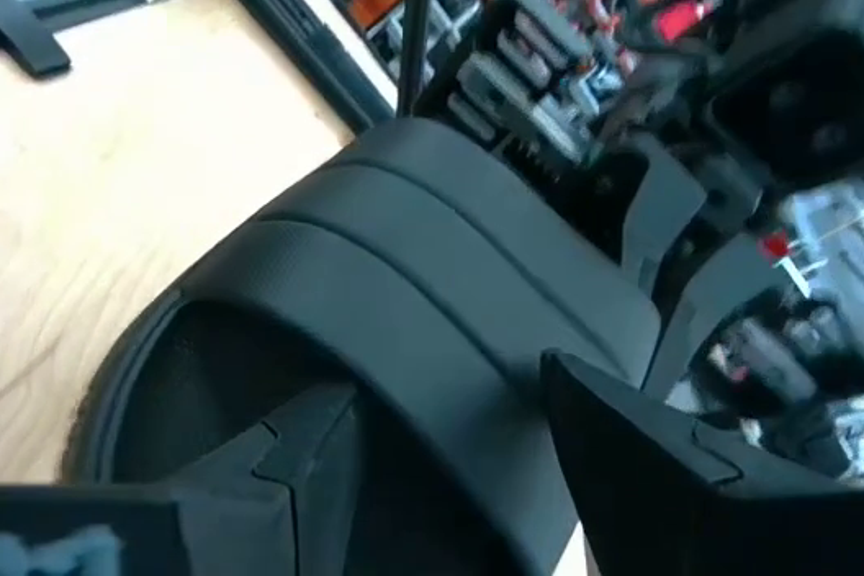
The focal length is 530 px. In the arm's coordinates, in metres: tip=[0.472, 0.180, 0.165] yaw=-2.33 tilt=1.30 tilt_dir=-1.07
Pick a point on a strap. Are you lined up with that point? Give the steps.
Strap: at (535, 341)
Spot straight below the gripper: (455, 373)
Error right in the picture ≈ 0.009 m
Error up in the picture ≈ 0.005 m
Picture right, in the arm's axes = (cos(yaw), sin(yaw)) = (cos(-2.33), sin(-2.33)) = (-0.688, -0.725)
Picture up, in the arm's axes = (-sin(yaw), cos(yaw)) = (0.725, -0.688)
Move = error right * picture right + error up * picture up = 0.009 * (-0.688, -0.725) + 0.005 * (0.725, -0.688) = (-0.003, -0.010) m
Goal = tip + move = (0.472, 0.180) + (-0.003, -0.010) = (0.469, 0.170) m
Length of the move = sqrt((-0.003)^2 + (-0.010)^2) = 0.010 m
Lined up (within 0.02 m)? 0.010 < 0.02, so yes
